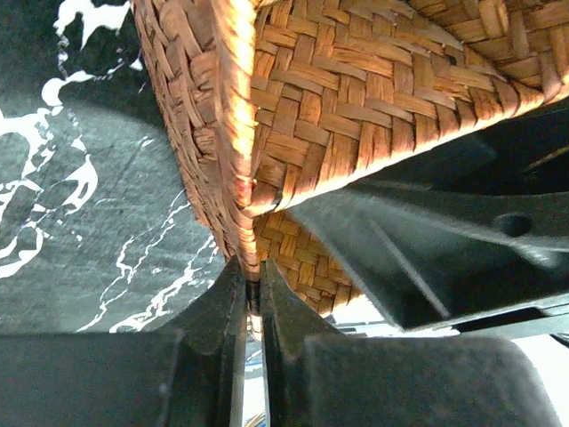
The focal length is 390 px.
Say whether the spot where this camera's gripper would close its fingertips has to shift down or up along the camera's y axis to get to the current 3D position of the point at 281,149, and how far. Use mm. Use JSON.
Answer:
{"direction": "up", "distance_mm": 36}

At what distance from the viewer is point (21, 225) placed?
0.506ft

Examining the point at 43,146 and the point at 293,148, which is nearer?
the point at 293,148

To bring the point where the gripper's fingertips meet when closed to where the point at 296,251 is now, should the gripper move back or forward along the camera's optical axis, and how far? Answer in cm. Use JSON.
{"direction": "forward", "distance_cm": 4.7}

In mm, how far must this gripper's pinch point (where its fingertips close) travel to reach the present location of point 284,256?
47

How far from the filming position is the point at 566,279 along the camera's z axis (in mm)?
117

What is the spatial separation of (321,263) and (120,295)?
0.13 m

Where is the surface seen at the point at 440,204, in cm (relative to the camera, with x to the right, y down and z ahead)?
(4.9, -0.3, 12.5)

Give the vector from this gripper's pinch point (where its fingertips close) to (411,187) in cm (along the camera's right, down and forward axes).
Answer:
(6.0, -2.9, 0.1)

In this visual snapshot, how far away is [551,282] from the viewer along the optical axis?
120 millimetres

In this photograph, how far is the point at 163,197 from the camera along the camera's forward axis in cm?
18.5

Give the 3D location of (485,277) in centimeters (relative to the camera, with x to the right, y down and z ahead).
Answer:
(7.0, 2.2, 13.8)

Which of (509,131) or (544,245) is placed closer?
(544,245)

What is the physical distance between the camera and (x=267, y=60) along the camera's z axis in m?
0.12

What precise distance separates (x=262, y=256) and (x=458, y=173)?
9.5 cm

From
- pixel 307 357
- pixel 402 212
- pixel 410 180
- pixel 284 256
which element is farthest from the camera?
pixel 284 256

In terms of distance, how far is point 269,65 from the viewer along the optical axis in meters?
0.12

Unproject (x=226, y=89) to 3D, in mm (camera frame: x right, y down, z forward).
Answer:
(-11, -24, 75)

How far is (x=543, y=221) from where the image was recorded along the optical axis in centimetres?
11.1

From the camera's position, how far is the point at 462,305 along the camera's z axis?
0.14 metres

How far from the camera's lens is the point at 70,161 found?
143 millimetres

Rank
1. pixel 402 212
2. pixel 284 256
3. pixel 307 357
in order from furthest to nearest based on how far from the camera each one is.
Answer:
pixel 284 256
pixel 402 212
pixel 307 357

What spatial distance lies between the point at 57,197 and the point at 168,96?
74 mm

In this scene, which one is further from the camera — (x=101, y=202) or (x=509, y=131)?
(x=101, y=202)

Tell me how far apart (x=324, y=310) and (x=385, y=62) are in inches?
4.38

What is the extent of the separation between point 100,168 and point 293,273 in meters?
0.10

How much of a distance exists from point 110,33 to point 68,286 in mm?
144
